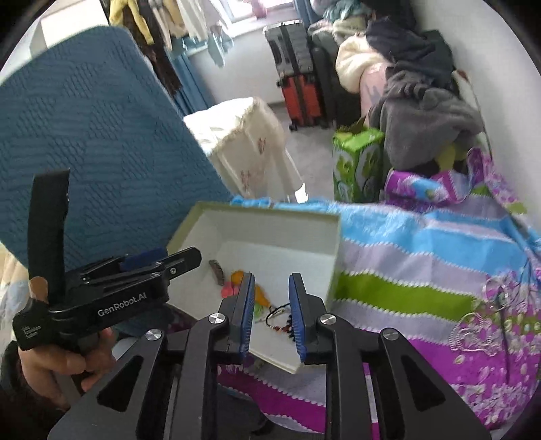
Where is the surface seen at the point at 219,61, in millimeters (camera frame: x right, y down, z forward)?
(-357, -1217, 1149)

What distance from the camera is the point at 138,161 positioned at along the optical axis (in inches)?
10.04

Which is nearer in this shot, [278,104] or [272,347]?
[272,347]

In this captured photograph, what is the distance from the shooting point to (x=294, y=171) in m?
0.809

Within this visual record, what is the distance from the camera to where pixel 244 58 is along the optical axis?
1.549m

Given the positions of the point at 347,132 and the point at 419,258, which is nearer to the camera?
the point at 419,258

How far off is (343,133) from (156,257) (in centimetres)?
68.3

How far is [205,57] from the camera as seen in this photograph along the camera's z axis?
1569 millimetres

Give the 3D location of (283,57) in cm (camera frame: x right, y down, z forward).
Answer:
(10.2, -109.9, 102.5)

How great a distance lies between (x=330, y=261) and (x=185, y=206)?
25.8 cm

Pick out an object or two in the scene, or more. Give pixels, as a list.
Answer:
- patterned bangle [216,270]

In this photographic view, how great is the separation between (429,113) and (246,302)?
61.0cm

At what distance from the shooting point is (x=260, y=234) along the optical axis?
34.1cm

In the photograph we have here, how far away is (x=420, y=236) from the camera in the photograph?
283mm

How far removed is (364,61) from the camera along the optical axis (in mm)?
622

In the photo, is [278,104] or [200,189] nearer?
[200,189]

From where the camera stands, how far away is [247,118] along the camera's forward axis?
55.5 cm

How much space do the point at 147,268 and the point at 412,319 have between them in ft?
1.000
